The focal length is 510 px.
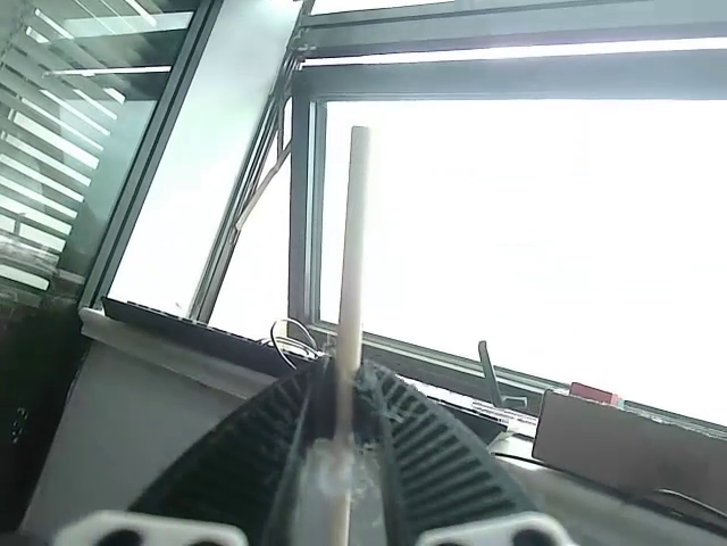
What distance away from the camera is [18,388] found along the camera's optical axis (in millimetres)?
579

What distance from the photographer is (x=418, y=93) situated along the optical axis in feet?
2.647

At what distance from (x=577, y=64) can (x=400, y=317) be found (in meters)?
0.457

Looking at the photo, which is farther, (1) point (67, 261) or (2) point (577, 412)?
(1) point (67, 261)

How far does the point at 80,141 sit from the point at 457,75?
0.517m

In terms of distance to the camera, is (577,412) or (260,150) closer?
(577,412)

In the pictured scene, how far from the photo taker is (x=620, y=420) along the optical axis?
0.332 m

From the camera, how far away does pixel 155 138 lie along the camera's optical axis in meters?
0.652

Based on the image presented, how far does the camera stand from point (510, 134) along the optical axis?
0.752 metres

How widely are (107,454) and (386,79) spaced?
25.71 inches

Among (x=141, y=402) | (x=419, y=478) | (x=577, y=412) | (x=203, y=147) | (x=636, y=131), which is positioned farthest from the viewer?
(x=203, y=147)

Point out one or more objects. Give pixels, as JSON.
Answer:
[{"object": "chopstick", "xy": [353, 251]}]

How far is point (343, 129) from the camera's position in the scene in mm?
886

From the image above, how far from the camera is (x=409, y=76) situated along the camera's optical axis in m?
0.806

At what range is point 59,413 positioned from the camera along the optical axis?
608 mm

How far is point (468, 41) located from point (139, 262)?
54.7 cm

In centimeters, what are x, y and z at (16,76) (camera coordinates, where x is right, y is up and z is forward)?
(-38.6, 21.1, 54.6)

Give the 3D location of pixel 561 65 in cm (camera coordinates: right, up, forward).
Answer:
(24.7, 27.9, 68.8)
